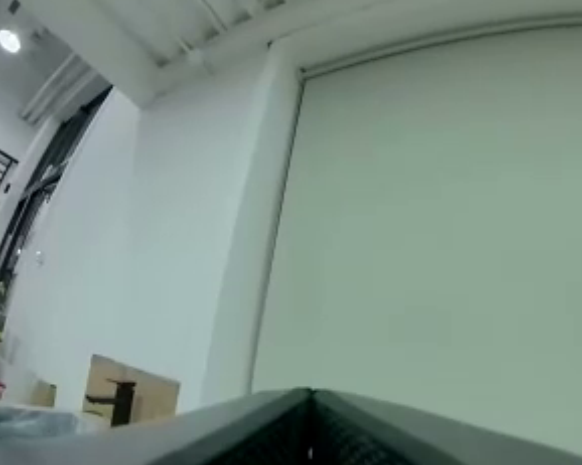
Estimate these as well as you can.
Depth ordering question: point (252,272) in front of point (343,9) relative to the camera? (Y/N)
Y.

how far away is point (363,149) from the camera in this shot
1.18 m.

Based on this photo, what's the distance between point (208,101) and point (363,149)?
0.97 m.

